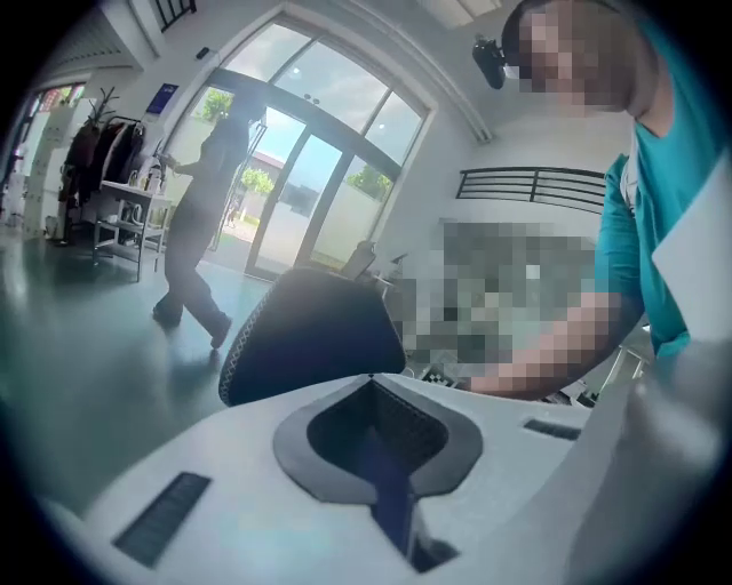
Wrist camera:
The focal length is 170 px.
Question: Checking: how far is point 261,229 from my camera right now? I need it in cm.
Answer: It's roughly 221.2 cm from the lens.

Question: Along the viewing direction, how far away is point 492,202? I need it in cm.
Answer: Point 492,202 sits about 242.0 cm away.

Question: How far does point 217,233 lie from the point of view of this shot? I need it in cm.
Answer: Estimated at 217.0 cm.

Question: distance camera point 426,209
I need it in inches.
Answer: It's about 121.7 in away.

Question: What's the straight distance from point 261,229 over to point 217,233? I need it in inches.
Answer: Looks like 32.9 in.

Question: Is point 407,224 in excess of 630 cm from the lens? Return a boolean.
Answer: false

